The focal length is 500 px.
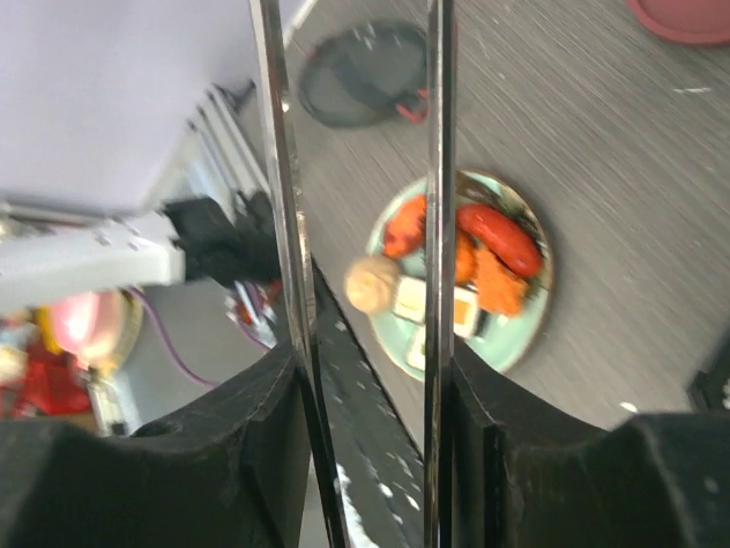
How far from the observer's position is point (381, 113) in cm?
47.9

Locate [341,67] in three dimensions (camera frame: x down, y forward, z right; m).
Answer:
(-0.229, 0.557, -0.026)

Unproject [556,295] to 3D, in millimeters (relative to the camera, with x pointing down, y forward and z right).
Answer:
(18, 413, 161)

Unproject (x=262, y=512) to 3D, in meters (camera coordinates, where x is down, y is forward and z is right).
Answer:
(0.038, 0.078, -0.016)

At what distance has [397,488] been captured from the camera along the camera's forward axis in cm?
50.0

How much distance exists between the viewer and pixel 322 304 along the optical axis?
1.929ft

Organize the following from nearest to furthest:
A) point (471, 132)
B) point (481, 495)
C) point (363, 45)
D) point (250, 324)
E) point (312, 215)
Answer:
point (481, 495)
point (471, 132)
point (363, 45)
point (312, 215)
point (250, 324)

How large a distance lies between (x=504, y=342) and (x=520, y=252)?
80mm

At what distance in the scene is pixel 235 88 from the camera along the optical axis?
77.8 centimetres

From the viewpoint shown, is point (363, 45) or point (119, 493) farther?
point (363, 45)

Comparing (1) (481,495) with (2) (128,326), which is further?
(2) (128,326)

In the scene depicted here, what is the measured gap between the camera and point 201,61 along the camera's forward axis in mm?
728

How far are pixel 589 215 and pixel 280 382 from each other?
36.7 centimetres

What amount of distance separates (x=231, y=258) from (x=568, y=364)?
0.355m

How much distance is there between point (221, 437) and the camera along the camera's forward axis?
0.067 meters

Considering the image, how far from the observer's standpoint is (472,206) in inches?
17.13

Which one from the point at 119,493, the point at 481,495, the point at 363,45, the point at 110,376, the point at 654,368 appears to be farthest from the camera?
the point at 110,376

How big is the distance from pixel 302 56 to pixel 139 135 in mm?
302

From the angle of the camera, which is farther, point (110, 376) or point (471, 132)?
point (110, 376)

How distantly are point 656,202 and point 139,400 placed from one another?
0.811 metres

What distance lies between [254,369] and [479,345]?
35.8 centimetres

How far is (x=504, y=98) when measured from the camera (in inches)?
17.98

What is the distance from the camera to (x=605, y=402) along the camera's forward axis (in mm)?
381
